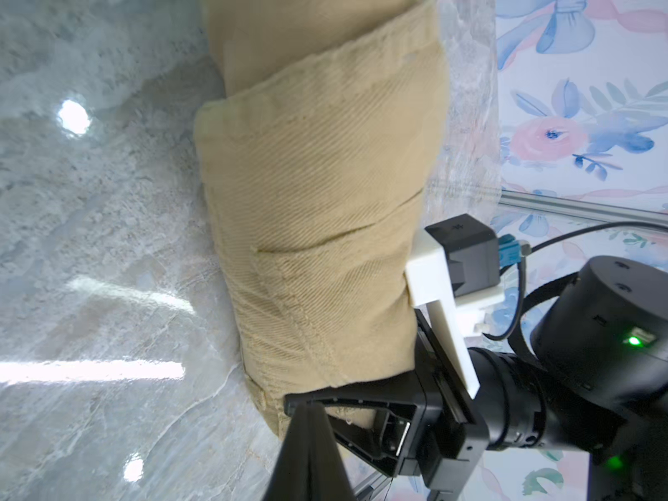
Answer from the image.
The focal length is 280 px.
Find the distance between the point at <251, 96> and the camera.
0.082m
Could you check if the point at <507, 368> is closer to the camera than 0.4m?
yes
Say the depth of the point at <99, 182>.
0.108m
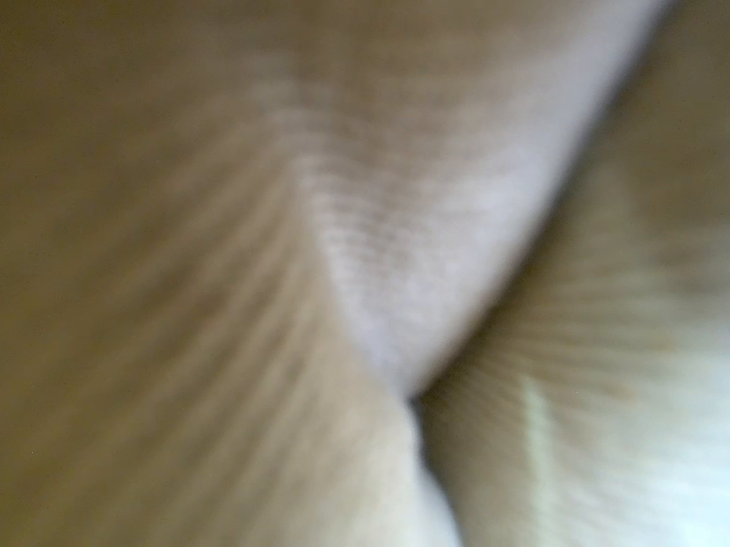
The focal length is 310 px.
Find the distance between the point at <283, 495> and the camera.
0.056m
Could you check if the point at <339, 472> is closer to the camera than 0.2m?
yes
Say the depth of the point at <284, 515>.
0.055m
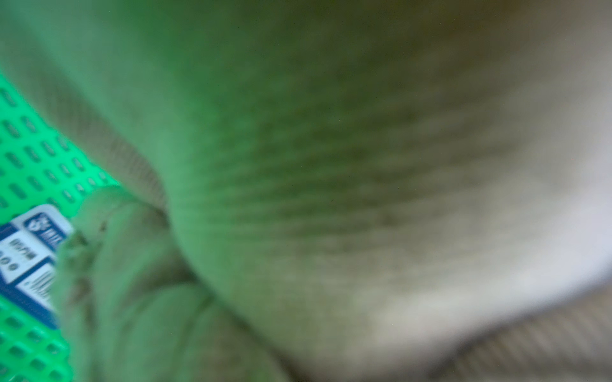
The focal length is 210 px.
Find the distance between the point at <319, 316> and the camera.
0.056m
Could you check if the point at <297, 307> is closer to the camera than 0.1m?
yes
